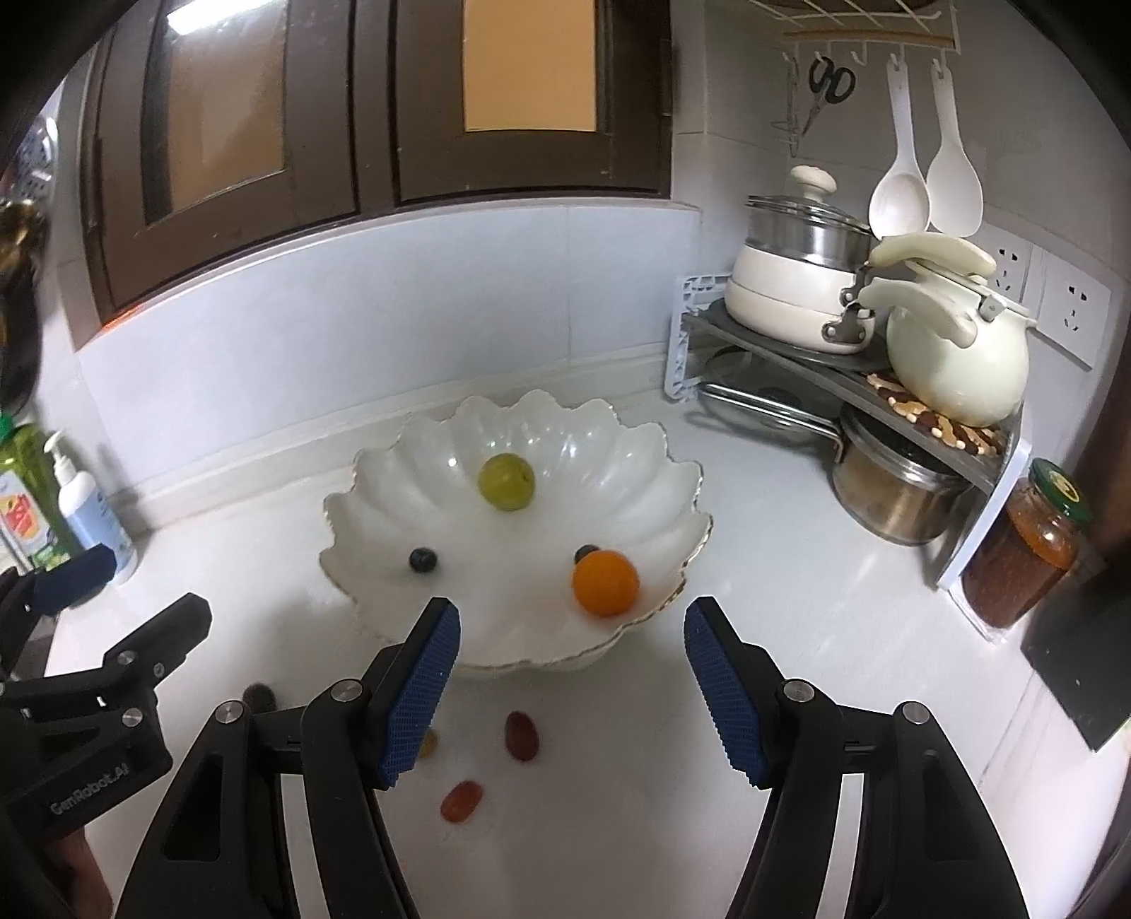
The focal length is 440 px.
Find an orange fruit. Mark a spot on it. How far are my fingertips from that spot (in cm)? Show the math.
Where the fingertips would meet: pixel (575, 605), depth ~ 12.9 cm
Orange fruit: pixel (605, 582), depth ~ 27.3 cm
Forward = object depth - fingertip depth = 27.3 - 12.9 = 14.4 cm
Right of the fingertips ~ 2.0 cm
Down from the fingertips ~ 2.5 cm
Straight-line distance = sqrt(forward**2 + right**2 + down**2) = sqrt(14.4**2 + 2.0**2 + 2.5**2) = 14.8 cm
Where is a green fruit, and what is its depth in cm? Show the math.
Position in the image: (506, 481)
Opposite edges: (486, 461), (528, 504)
Apparent size = sqrt((528 - 486)**2 + (504 - 461)**2) = 60 px
True size ~ 5.0 cm
Distance from the camera = focal length * true size / apparent size = 440 * 5.0 / 60 = 36.7 cm
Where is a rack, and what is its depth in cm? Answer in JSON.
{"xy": [848, 368], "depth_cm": 33.8}
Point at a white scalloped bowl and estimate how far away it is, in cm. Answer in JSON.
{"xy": [636, 452], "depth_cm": 37.4}
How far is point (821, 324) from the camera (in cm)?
34.1
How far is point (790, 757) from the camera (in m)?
0.05
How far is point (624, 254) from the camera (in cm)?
45.8
